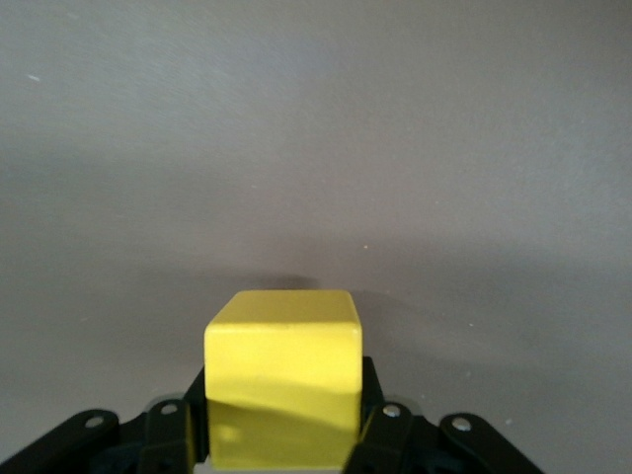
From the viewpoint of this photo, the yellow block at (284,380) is 0.12 meters away.
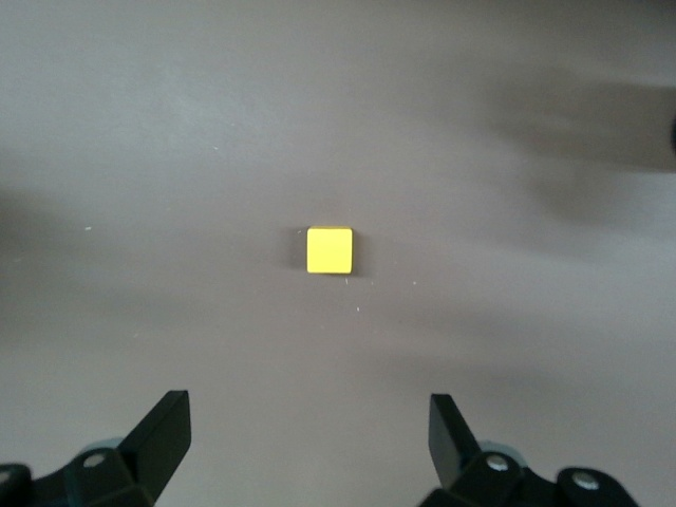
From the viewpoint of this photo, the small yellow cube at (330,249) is 0.46 meters away.
